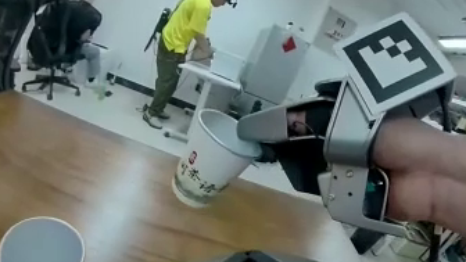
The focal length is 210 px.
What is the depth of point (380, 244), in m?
1.700
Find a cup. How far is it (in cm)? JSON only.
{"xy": [218, 155], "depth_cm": 18.4}
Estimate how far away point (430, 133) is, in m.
0.116
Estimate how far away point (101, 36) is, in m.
2.560
